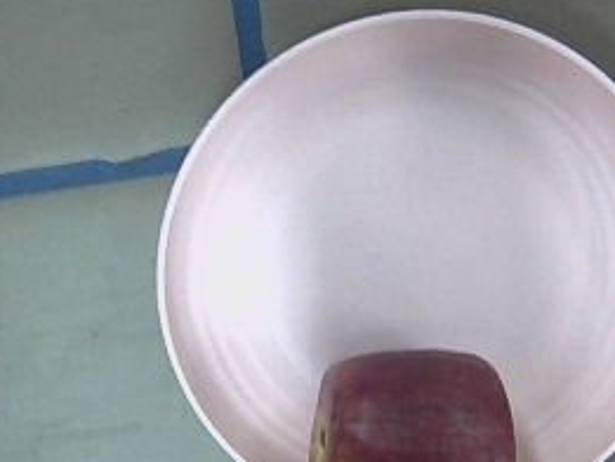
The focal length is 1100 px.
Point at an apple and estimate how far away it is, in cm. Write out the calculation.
Position in the image: (413, 432)
Edge pixels: (312, 450), (514, 450)
Apparent size = 514 - 312 = 202 px
Actual size ≈ 7.0 cm
Distance from the camera = focal length · actual size / apparent size = 1100 · 7.0 / 202 = 38.1 cm
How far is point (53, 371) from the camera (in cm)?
43.7
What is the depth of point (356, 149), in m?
0.417
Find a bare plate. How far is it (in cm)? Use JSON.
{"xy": [430, 175], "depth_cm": 42.0}
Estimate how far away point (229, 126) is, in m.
0.397
